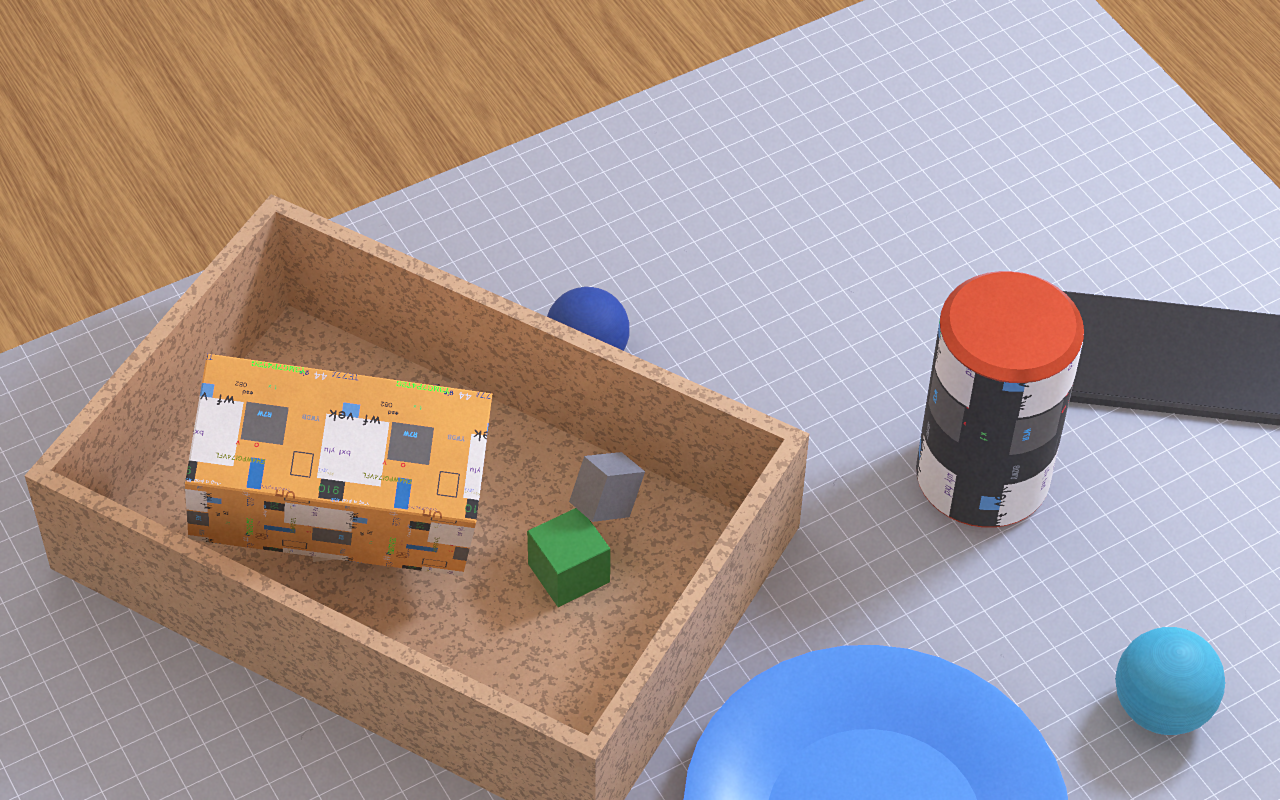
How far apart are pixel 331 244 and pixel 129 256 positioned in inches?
38.56

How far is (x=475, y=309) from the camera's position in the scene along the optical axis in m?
1.296

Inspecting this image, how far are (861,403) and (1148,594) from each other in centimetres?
17.4

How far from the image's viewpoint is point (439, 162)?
91.72 inches

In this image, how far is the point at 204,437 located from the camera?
1.180m

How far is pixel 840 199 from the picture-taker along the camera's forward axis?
4.712 ft

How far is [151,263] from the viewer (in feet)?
7.394

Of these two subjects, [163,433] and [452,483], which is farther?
[163,433]

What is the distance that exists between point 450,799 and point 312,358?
26.4 cm

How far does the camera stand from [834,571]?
1.288m

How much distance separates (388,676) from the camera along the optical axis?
1.180 meters

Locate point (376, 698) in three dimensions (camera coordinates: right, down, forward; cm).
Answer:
(-11.8, 13.4, 120.2)

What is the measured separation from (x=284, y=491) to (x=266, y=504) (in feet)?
0.052

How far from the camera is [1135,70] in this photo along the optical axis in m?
1.500

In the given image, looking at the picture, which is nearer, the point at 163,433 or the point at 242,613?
the point at 242,613

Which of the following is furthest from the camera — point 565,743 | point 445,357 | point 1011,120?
point 1011,120

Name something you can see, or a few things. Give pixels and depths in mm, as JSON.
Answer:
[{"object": "can", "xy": [998, 397], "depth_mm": 1221}, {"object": "block", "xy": [568, 556], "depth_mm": 1253}]

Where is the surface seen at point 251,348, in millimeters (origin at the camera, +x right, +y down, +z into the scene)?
(-197, -26, 1363)
